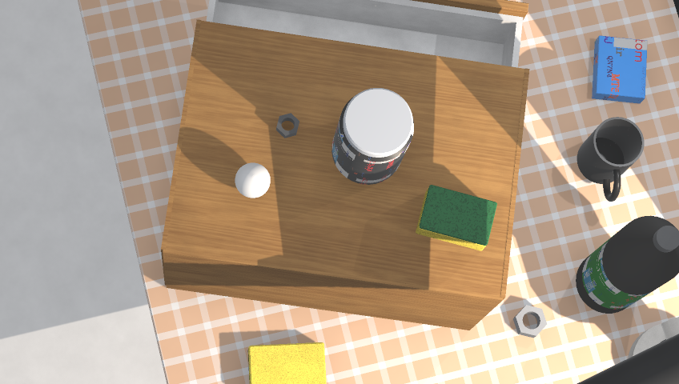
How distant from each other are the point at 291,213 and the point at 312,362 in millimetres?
275

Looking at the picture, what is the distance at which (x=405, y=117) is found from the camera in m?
1.927

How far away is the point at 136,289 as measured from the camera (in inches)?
122.38

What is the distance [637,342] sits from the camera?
7.423 feet

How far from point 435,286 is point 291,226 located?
0.189 metres

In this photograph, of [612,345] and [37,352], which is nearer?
[612,345]

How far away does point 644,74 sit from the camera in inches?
92.64

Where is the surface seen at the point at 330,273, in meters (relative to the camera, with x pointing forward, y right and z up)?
(2.022, -0.011, -0.098)

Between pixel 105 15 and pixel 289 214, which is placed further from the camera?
pixel 105 15

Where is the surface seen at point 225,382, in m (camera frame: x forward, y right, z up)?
(2.235, -0.153, -0.256)

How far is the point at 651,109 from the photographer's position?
2.373 metres

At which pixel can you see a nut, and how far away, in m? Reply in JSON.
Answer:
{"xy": [290, 118], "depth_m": 2.050}

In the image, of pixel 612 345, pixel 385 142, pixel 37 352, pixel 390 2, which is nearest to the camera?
pixel 385 142

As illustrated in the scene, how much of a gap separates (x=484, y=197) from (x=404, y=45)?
27.6cm

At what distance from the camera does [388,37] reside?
2224 mm

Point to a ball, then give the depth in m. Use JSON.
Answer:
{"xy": [252, 180], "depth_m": 1.997}

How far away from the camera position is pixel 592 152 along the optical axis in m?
2.259

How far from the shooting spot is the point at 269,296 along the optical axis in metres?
2.218

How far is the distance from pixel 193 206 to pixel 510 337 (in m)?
0.517
